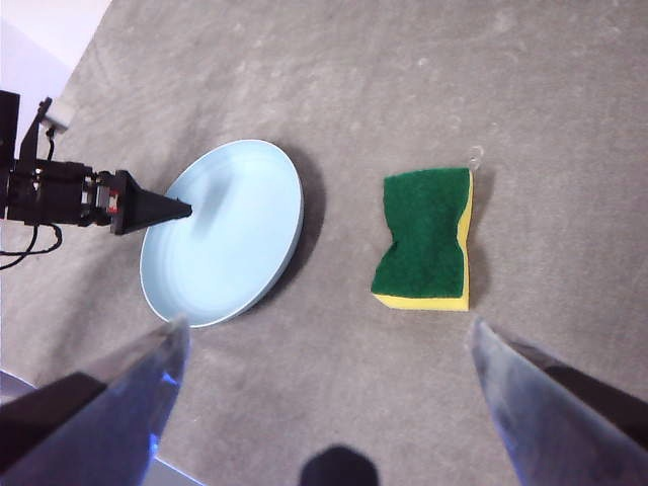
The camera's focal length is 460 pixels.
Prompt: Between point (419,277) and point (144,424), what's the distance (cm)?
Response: Approximately 25.0 cm.

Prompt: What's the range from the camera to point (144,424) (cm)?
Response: Approximately 8.5 cm.

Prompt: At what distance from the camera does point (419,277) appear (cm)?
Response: Approximately 31.6 cm.

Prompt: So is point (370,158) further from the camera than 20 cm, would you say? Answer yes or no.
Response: Yes.

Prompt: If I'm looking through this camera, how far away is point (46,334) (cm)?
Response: Approximately 56.5 cm.

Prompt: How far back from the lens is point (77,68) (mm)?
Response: Approximately 846 mm.

